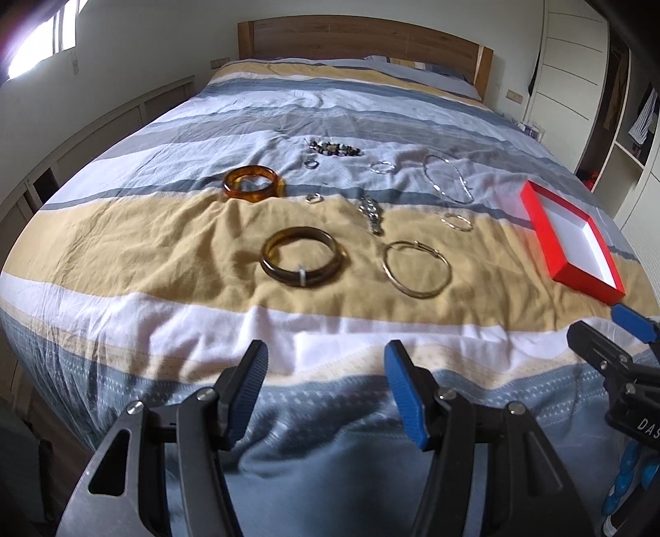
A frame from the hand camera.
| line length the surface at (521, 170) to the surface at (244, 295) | 63.7 centimeters |
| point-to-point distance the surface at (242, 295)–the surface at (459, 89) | 176.7 centimeters |
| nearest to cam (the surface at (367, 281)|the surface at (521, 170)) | The surface at (367, 281) |
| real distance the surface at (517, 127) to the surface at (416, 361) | 139.2 centimeters |
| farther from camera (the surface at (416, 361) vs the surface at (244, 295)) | The surface at (244, 295) |
